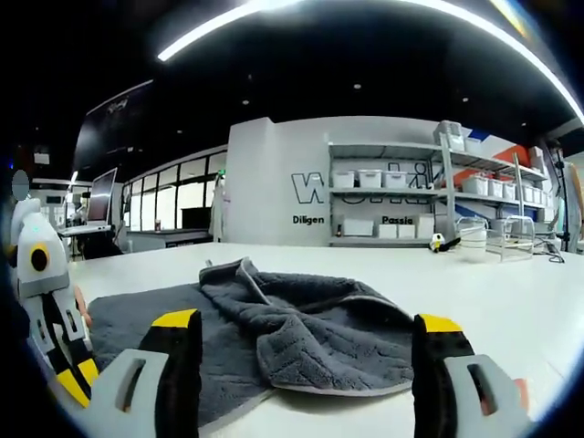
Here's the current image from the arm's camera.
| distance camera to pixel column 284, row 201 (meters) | 2.9 |
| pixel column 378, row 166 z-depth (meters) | 2.6 |
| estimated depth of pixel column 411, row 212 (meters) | 2.5 |
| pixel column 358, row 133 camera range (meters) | 2.6 |
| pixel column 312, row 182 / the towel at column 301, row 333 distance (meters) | 2.8 |
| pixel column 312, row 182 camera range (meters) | 2.8 |
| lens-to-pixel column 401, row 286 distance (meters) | 0.4 |
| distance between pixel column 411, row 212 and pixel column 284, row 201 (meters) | 1.9 |
